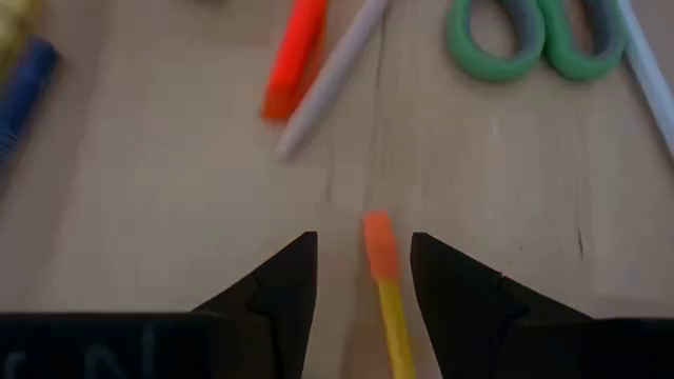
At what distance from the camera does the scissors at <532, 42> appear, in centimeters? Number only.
14.5
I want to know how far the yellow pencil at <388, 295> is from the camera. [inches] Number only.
4.8
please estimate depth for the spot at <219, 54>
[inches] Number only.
5.6
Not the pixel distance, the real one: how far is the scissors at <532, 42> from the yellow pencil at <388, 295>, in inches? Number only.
4.8
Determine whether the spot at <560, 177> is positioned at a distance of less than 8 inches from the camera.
yes
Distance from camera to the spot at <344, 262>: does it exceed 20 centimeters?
no
